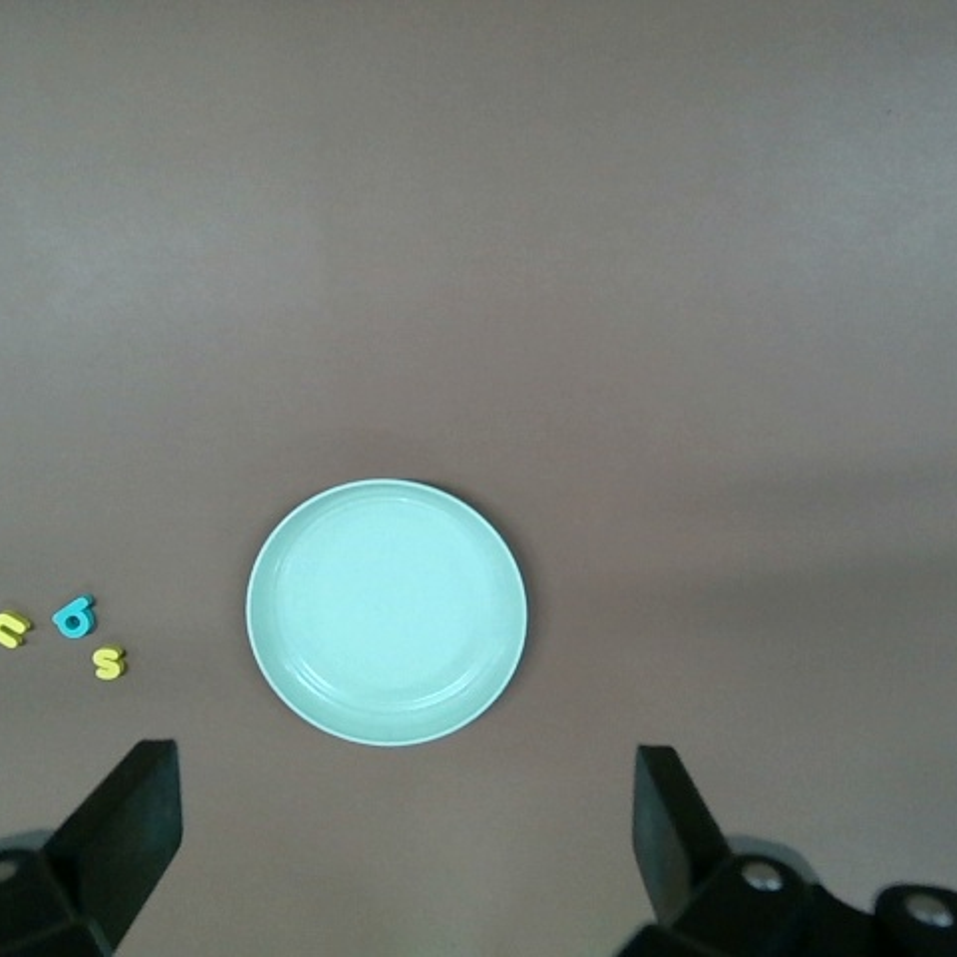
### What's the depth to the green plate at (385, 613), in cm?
56.6 cm

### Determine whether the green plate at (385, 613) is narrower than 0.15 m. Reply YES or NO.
NO

